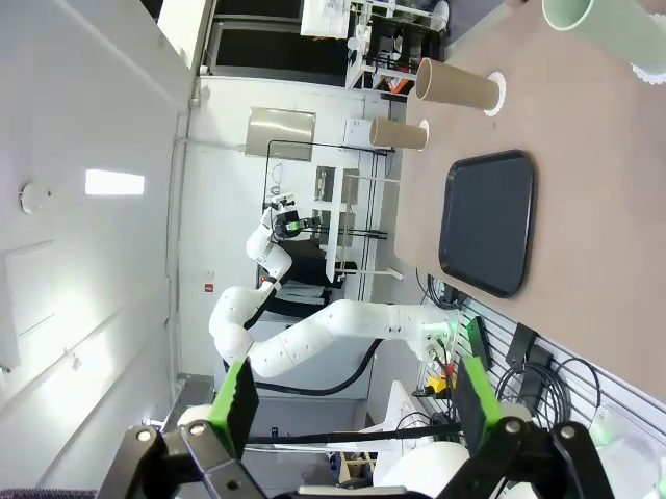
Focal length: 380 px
- is the surface at <65, 102> nearer to camera compared to the surface at <259, 63>
- Yep
- Could you estimate how far the surface at <144, 344> is from the camera? Tell me briefly.
- Roughly 3.49 metres from the viewpoint.
- In the actual world, the surface at <65, 102> is how far from the surface at <29, 356>? Tell me briefly.
- Approximately 1.60 metres.
- Determine the distance from the surface at <460, 243> to the surface at <144, 344>. Tell me briefly.
- Looks like 3.64 metres.
